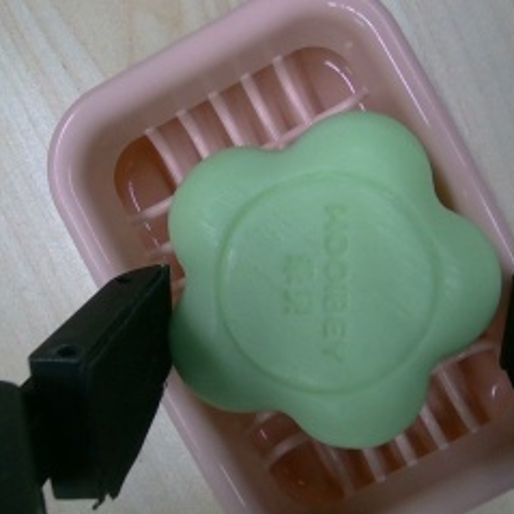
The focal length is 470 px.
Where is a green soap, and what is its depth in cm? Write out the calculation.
Position in the image: (345, 274)
Endpoints: (224, 151), (412, 419)
Size in the image = √((412 − 224)² + (419 − 151)²) = 327 px
Actual size ≈ 5.9 cm
Depth = focal length × actual size / size in the image = 470 × 5.9 / 327 = 8.5 cm
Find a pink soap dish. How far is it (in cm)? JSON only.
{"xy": [119, 166], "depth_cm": 11.0}
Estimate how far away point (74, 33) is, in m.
0.133
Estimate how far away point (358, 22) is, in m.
0.098
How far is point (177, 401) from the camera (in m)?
0.103
